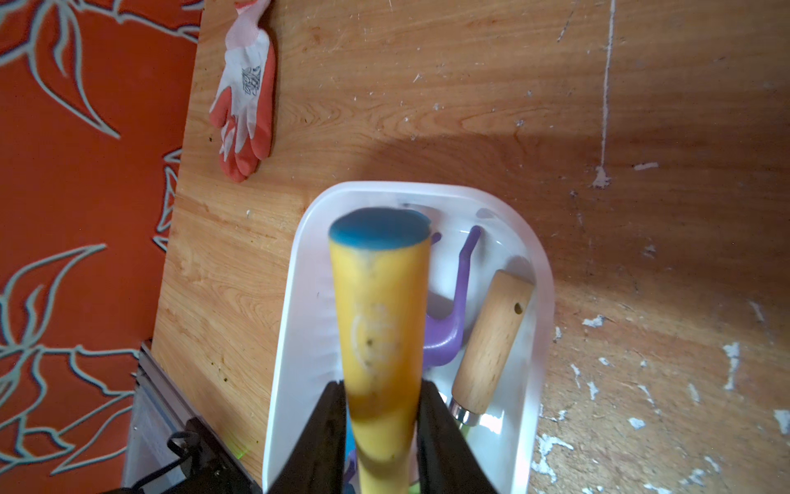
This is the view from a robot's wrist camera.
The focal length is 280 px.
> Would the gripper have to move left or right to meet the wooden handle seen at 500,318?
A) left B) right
B)
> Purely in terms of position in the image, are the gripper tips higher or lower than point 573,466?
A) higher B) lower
A)
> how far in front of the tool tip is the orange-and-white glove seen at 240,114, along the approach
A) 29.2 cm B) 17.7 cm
A)
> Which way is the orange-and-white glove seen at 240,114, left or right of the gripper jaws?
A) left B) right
A)
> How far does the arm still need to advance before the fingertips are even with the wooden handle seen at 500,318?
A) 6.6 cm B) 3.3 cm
A)
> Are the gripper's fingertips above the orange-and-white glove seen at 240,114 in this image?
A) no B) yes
A)
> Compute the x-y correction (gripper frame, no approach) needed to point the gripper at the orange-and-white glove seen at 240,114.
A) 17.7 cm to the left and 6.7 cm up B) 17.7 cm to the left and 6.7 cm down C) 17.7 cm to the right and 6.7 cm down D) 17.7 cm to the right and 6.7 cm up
A)
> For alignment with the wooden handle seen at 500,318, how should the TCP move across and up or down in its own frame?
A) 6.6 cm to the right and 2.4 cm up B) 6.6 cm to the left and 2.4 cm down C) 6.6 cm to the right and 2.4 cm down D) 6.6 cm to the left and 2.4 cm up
C)
